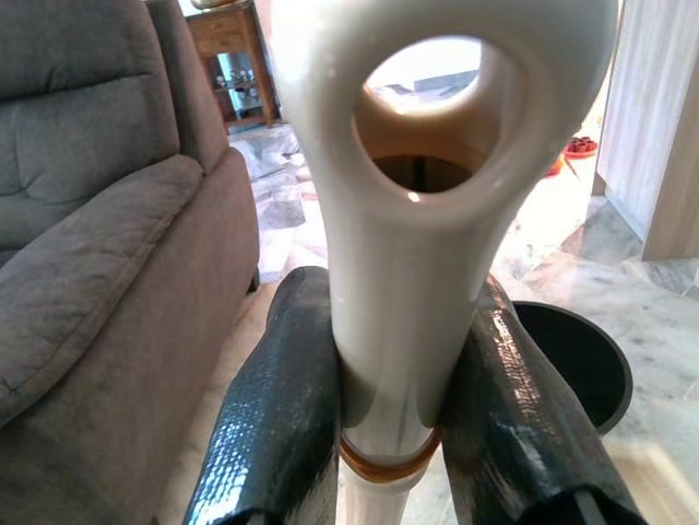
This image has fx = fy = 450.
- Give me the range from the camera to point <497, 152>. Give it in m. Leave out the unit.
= 0.065
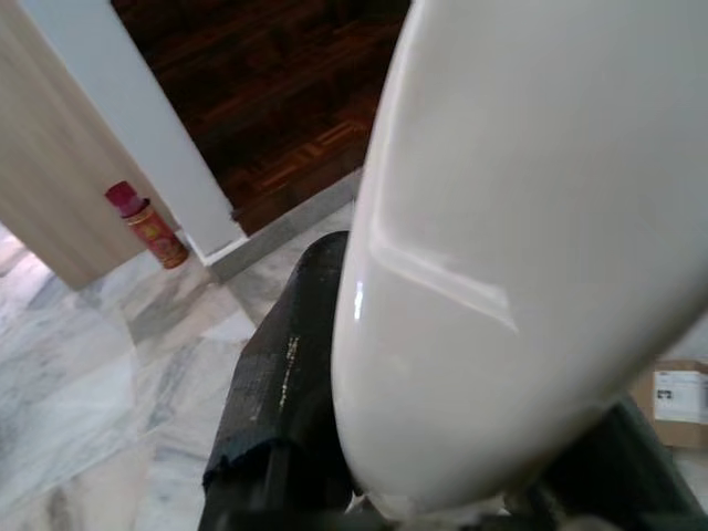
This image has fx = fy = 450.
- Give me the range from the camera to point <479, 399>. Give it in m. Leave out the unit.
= 0.063
